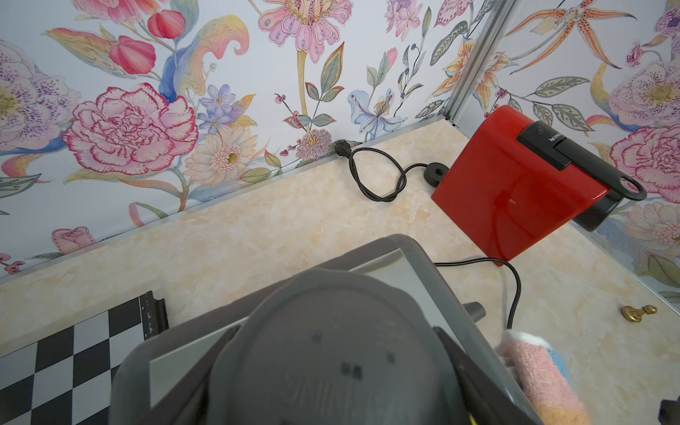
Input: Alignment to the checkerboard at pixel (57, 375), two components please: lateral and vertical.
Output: 32.1 cm to the left, 19.8 cm down
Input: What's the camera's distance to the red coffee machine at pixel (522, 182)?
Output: 36.6 cm
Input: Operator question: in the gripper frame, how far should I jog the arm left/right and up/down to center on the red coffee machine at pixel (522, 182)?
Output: 28.6 cm to the right, 4.5 cm down
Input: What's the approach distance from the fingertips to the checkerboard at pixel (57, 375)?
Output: 10.0 cm
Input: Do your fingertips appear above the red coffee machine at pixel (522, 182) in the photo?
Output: no
